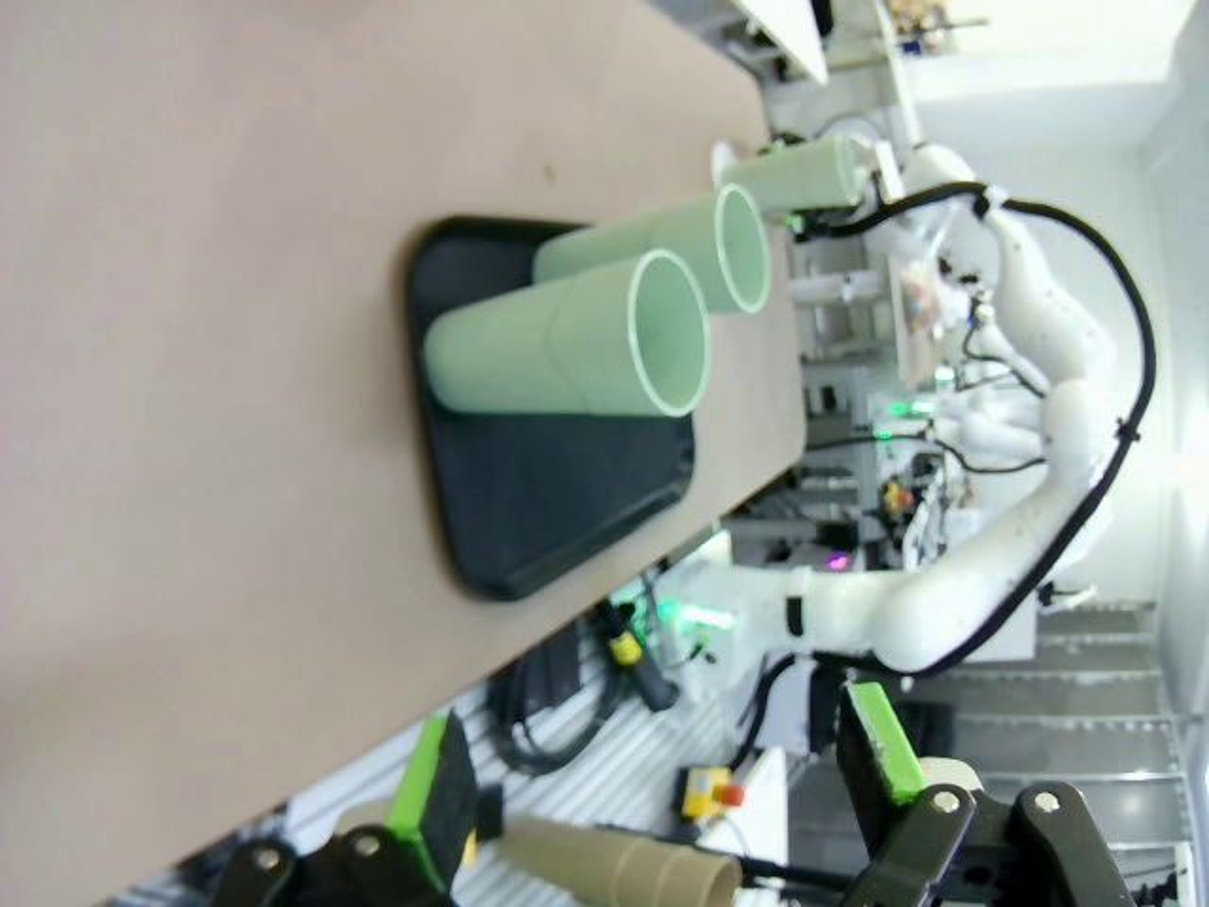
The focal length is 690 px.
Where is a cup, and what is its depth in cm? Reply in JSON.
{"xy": [611, 339], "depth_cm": 32.5}
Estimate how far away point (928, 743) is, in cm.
297.5
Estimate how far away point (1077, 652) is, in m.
3.912
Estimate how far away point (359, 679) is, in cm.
36.8
